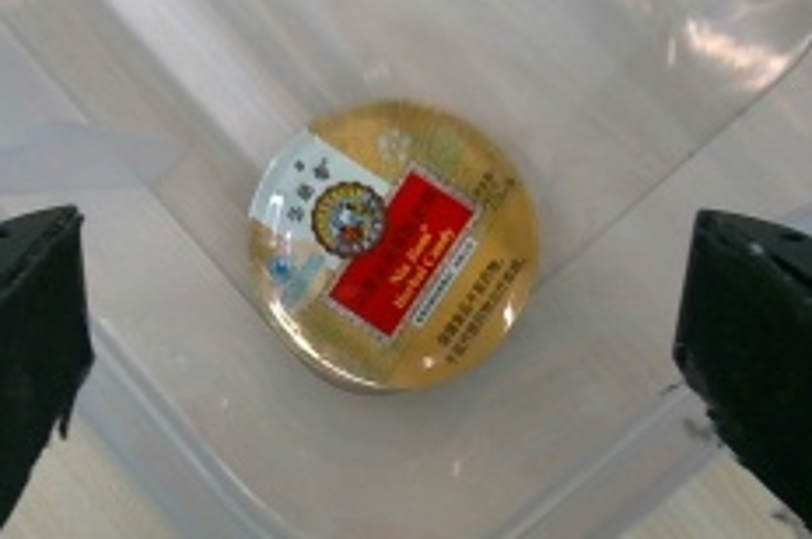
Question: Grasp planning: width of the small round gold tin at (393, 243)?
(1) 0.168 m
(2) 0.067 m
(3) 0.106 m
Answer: 2

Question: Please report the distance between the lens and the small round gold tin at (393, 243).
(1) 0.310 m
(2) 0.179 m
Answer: 2

